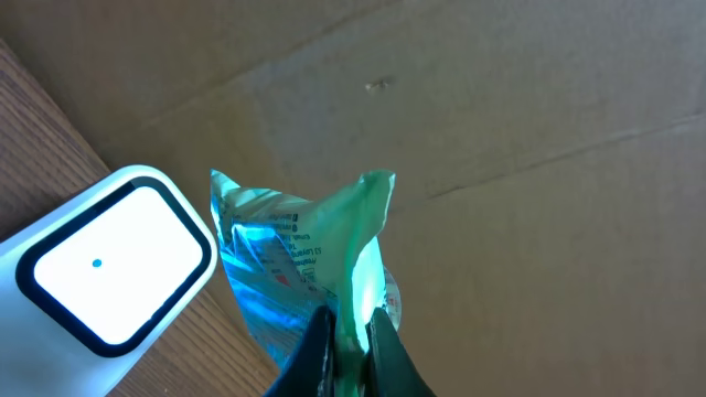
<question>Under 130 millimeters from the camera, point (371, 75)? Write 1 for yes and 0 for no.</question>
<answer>0</answer>
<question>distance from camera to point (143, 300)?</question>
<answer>196 millimeters.</answer>
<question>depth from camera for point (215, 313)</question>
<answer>334 millimeters.</answer>
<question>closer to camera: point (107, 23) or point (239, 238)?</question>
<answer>Point (239, 238).</answer>
